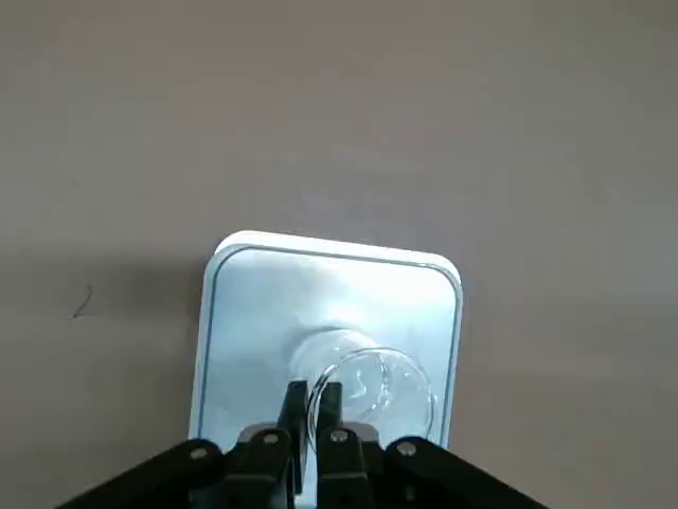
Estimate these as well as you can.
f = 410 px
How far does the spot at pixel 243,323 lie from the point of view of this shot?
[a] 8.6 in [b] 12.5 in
[a] 8.6 in
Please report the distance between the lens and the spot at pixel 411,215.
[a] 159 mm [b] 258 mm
[b] 258 mm
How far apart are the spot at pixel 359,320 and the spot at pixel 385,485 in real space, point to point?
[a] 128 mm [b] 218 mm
[a] 128 mm
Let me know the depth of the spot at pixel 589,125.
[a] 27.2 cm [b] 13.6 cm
[a] 27.2 cm
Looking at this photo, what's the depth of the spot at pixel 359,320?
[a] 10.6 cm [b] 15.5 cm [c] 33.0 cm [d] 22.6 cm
[d] 22.6 cm
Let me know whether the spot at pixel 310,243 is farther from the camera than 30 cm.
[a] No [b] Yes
[a] No
